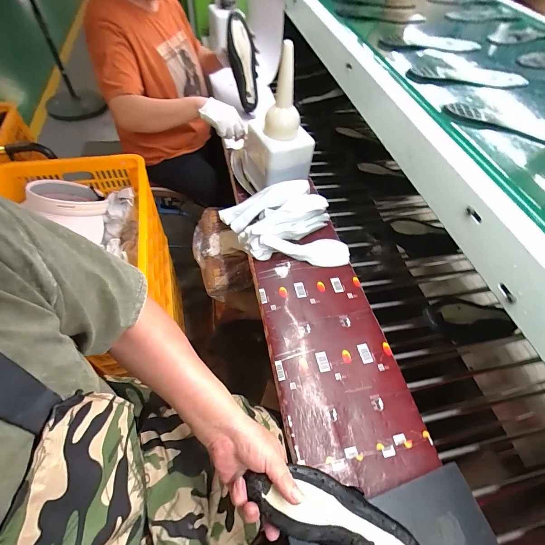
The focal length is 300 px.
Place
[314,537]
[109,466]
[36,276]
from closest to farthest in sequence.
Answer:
[36,276] → [109,466] → [314,537]

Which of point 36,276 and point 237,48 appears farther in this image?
point 237,48

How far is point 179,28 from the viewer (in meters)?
1.054

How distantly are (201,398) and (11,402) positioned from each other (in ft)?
0.752

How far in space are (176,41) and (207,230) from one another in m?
0.641

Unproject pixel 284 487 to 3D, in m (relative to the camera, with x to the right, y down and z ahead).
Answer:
(0.015, 0.258, 0.362)

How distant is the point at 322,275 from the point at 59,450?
60.1 cm

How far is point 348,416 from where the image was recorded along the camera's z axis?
1.816 ft

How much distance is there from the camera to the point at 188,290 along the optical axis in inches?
62.15

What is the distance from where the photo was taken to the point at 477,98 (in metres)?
0.624

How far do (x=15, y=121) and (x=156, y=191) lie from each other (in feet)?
1.640

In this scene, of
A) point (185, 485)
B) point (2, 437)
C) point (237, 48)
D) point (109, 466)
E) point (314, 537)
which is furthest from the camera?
point (237, 48)

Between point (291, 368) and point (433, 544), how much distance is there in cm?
32.6

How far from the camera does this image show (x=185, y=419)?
0.401 metres

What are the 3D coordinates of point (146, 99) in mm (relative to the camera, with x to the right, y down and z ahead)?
(-355, -489, 852)

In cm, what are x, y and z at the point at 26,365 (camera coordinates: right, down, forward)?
(-16.8, 6.4, 20.5)

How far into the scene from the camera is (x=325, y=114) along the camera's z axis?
1.347 meters

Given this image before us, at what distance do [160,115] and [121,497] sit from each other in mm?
899

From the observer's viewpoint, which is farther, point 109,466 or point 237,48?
point 237,48

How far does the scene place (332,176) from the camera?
1070mm

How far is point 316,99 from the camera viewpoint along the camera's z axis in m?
1.307

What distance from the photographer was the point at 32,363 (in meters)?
0.212

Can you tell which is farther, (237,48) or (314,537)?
(237,48)
